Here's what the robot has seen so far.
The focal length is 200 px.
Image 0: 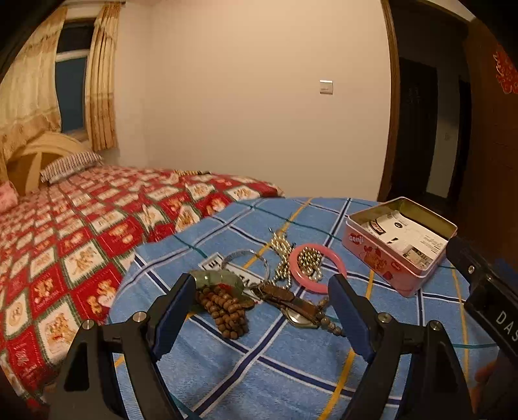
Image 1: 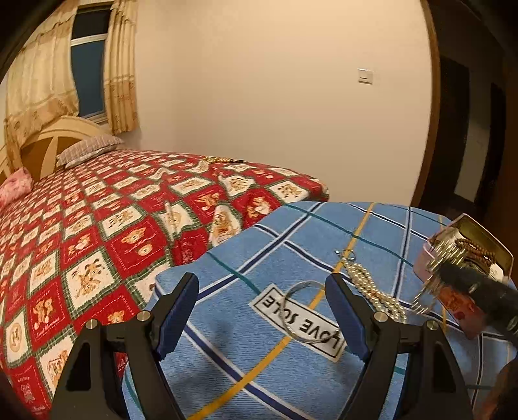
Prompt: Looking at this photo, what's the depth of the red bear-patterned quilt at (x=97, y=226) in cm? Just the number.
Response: 27.9

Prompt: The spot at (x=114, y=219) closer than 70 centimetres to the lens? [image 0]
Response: yes

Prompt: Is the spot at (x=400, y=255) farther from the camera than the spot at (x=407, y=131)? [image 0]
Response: no

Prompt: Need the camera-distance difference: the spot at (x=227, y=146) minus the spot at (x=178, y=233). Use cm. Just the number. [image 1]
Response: 137.6

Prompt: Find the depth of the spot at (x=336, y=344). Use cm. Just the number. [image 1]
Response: 14.4

